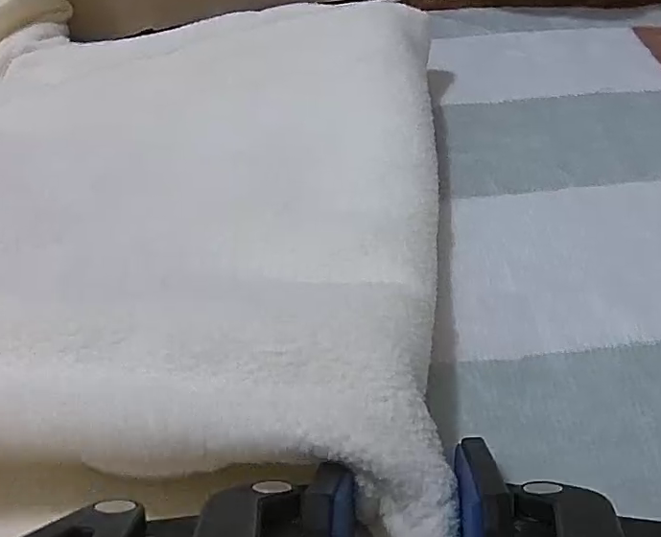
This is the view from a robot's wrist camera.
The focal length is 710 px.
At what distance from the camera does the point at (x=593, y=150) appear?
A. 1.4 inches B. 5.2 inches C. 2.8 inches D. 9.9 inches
D. 9.9 inches
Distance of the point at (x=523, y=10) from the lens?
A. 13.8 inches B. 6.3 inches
A. 13.8 inches
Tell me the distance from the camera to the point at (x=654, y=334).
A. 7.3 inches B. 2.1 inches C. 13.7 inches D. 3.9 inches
A. 7.3 inches
